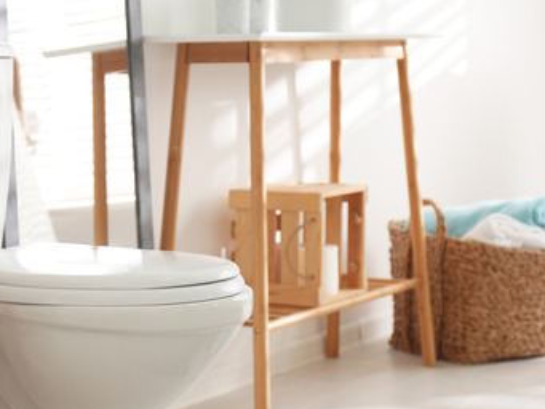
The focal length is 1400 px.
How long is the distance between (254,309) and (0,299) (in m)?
0.99

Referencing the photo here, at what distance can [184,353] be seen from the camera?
2.01 meters

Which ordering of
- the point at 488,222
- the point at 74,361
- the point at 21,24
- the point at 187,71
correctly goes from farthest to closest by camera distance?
the point at 488,222, the point at 187,71, the point at 21,24, the point at 74,361

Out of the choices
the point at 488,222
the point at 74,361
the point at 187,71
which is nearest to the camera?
the point at 74,361

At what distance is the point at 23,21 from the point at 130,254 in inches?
23.5

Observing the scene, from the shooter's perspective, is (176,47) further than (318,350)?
No

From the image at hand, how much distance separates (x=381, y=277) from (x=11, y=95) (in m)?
1.81

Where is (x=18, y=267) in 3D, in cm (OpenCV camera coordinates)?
(-37, 9, 202)

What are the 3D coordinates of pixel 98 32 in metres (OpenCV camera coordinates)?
(-0.35, -0.34, 2.76)

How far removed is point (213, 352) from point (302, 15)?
1.25m

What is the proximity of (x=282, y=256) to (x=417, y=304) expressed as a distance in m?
0.51

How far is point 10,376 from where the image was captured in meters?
2.16

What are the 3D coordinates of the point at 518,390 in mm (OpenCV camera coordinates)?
(559, 425, 3264)

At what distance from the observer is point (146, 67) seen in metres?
3.01

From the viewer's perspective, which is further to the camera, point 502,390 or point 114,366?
point 502,390

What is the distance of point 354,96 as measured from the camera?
3.76 metres

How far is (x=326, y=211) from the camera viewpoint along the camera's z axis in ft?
11.1

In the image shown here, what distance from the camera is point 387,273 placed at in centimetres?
392

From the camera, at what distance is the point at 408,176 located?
3467 mm

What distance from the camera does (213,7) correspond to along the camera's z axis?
3194 millimetres

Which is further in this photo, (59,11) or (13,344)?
(59,11)

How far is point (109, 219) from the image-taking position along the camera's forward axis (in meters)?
2.80

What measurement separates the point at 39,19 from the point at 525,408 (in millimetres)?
1356
